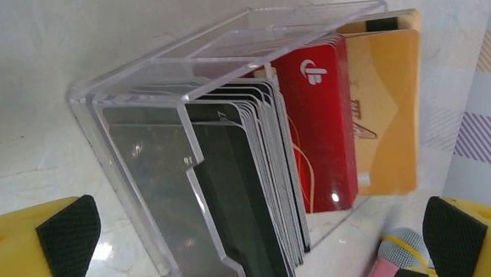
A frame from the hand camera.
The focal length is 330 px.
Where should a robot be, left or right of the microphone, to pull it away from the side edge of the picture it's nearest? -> Left.
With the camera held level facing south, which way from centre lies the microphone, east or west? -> West.
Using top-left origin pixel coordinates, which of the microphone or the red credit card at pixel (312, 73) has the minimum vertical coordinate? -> The red credit card.
